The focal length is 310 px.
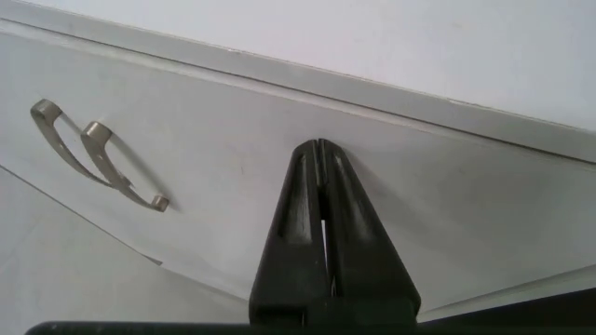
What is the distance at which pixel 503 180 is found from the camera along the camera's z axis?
0.370 feet

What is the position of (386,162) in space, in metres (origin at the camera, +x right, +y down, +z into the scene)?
(0.037, -0.002, 0.127)

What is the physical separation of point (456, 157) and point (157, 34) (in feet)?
0.397

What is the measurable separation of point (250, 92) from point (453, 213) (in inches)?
4.10

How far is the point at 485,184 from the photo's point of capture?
11.7 centimetres

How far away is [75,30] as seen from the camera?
13.0cm

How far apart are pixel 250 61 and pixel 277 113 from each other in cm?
2.3

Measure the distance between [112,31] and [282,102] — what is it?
75 mm

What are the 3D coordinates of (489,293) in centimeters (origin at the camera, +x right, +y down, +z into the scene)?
(12.1, 8.0, 19.1)

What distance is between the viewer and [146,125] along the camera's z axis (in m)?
0.168

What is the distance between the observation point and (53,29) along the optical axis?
0.134 metres

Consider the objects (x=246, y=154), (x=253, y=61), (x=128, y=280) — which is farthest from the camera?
(x=128, y=280)

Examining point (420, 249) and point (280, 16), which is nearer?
point (280, 16)

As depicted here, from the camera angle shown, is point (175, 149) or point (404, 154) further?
point (175, 149)

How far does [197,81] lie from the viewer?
12.6 cm

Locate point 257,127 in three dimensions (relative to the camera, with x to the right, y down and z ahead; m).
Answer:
(-0.018, -0.017, 0.138)

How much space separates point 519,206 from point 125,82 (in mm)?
178

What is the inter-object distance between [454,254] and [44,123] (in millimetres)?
250

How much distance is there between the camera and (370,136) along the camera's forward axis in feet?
0.390

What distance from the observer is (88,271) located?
92.1cm

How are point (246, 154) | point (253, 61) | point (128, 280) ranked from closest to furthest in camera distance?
point (253, 61) < point (246, 154) < point (128, 280)

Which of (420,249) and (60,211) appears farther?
(60,211)

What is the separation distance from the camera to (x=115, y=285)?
90.1cm
